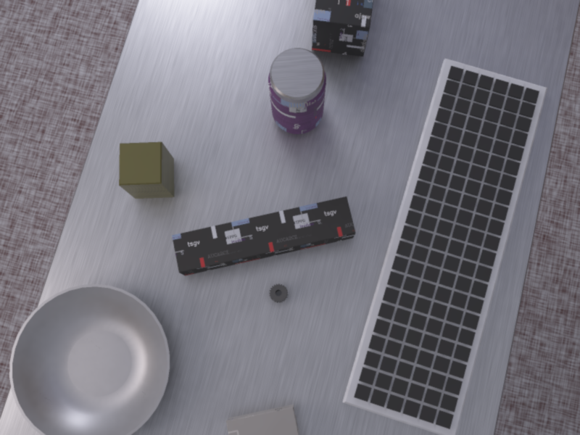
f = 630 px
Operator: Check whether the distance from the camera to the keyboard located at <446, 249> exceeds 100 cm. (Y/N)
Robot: N
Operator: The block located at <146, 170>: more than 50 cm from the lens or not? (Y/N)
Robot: Y
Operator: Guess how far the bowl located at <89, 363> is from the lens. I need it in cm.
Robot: 73.6 cm
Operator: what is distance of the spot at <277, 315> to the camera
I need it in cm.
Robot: 74.6 cm
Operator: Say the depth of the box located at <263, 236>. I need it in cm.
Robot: 72.2 cm
